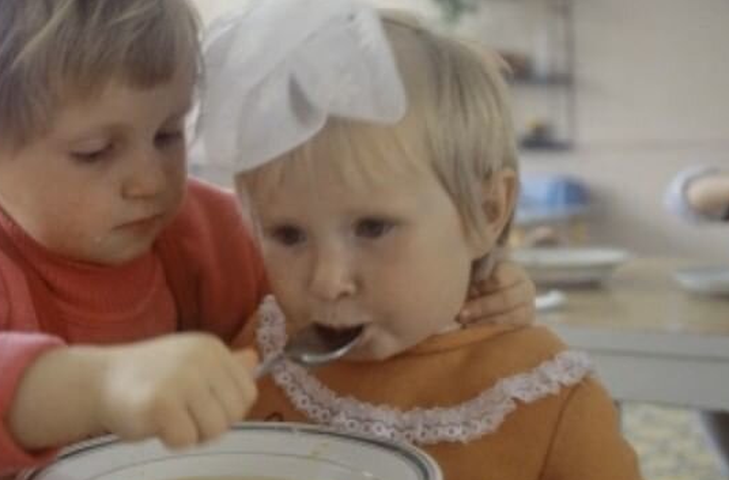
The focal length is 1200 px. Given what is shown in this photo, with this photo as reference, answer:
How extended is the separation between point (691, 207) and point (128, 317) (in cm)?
201

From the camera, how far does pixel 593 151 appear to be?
531 cm

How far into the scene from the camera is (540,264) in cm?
221

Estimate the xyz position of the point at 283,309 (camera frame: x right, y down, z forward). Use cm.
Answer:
(-7, 6, 103)

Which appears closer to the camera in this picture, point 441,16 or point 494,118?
point 494,118

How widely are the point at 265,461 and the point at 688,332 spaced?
3.35ft

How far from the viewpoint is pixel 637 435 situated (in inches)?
158

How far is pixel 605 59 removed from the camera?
526 centimetres

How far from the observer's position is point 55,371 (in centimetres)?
66

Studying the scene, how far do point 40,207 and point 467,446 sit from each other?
399 millimetres

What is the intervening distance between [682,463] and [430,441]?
2.84 m

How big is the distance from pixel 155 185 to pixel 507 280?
1.05ft

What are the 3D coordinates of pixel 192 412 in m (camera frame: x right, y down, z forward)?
(-0.09, 0.09, 0.61)

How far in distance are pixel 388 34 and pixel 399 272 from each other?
0.19 m

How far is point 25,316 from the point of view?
1006 millimetres

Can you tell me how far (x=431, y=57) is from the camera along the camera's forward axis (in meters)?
0.98

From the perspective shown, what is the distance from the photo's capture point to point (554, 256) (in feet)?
7.47

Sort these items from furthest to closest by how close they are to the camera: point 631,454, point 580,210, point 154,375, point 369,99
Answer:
point 580,210 → point 631,454 → point 369,99 → point 154,375

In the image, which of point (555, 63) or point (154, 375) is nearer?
point (154, 375)

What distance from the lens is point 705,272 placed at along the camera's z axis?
7.02 feet

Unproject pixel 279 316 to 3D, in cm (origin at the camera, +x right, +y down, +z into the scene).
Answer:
(-8, 7, 111)

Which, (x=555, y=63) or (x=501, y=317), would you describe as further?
(x=555, y=63)

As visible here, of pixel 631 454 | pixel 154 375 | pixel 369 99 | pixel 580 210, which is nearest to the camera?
pixel 154 375
